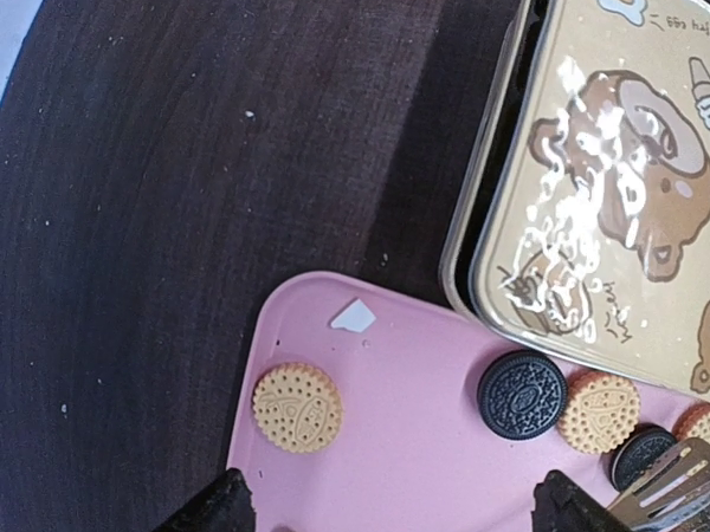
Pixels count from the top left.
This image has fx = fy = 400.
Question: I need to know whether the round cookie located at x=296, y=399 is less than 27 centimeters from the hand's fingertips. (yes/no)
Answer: Yes.

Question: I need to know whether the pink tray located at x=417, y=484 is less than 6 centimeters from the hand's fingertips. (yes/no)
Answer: No.

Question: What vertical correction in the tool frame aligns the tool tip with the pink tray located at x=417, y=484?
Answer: Down: 9.4 centimeters.

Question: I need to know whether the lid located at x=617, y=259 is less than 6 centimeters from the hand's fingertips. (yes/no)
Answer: No.

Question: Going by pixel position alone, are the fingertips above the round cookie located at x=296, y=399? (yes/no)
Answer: No.

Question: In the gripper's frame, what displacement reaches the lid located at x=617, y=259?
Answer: Right: 8.3 centimeters, then up: 4.3 centimeters, then forward: 6.2 centimeters.

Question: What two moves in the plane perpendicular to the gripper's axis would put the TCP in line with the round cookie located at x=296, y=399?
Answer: Left: 4.9 centimeters, then down: 4.3 centimeters.

